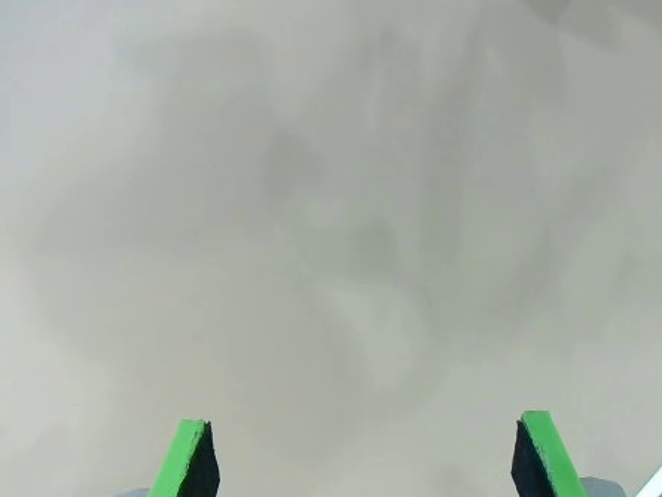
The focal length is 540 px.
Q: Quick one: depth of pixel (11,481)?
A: Seen from the camera, pixel (11,481) lies at a depth of 305 millimetres.
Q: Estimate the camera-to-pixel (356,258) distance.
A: Relative to the camera, pixel (356,258) sits at a depth of 292 millimetres.
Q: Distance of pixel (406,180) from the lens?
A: Pixel (406,180) lies at roughly 291 millimetres from the camera.
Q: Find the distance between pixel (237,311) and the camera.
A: Pixel (237,311) appears at a camera distance of 296 millimetres.
